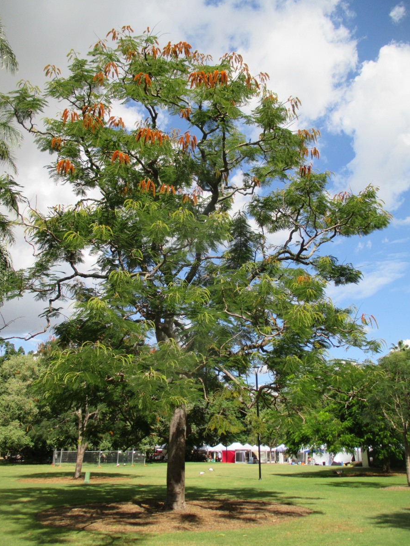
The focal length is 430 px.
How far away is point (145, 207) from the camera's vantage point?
8.45 m

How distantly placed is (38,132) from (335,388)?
30.5ft

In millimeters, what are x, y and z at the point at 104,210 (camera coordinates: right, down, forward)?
(-2366, -1485, 10038)

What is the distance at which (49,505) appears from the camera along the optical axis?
40.4ft

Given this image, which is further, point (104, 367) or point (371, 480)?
point (371, 480)

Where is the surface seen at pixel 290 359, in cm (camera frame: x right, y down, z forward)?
(152, 153, 751)

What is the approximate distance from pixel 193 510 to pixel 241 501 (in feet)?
9.97

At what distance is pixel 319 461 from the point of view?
45.5m

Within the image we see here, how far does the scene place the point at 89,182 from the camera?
1105 centimetres

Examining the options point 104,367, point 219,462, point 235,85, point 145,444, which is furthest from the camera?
point 219,462

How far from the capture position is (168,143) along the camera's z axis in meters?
9.30

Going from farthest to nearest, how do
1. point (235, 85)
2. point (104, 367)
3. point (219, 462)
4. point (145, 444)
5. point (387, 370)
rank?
point (219, 462)
point (145, 444)
point (387, 370)
point (235, 85)
point (104, 367)

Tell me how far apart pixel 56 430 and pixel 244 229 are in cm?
1640

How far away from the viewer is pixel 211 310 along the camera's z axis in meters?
7.65

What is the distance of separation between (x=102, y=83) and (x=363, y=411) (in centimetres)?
1876

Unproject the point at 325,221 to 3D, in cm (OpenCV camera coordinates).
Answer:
(316, -134, 1111)

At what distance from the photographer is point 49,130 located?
1079cm

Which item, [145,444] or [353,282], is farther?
[145,444]

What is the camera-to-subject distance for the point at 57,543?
24.5ft

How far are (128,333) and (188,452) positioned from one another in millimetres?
8064

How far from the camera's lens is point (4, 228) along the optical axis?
997 centimetres

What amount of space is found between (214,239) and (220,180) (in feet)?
9.82

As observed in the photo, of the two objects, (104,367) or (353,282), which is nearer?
(104,367)
